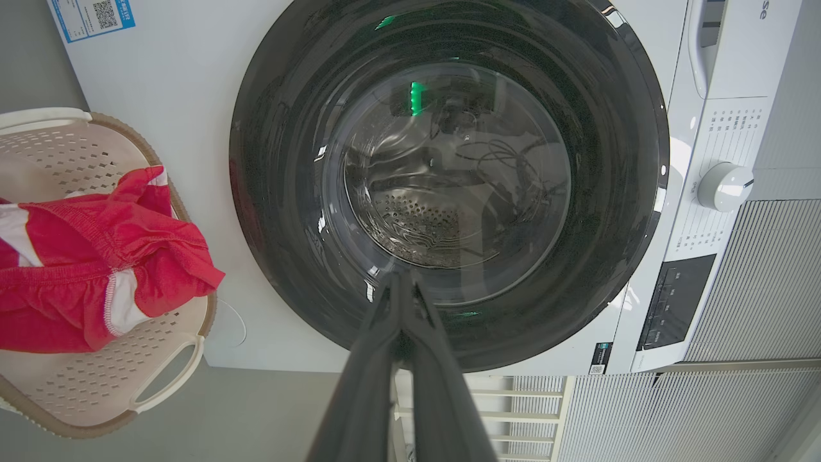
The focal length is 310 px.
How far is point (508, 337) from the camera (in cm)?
38.0
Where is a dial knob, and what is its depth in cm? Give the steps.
Location: (725, 187)
Edge pixels: (701, 180), (748, 193)
Size in the image = sqrt((748 - 701)^2 + (193 - 180)^2) = 49 px
True size ≈ 4.6 cm
Distance from the camera = focal length * true size / size in the image = 310 * 4.6 / 49 = 29.1 cm
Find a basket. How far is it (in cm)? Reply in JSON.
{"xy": [69, 148], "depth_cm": 28.1}
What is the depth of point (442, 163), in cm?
37.1
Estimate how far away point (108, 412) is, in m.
0.280
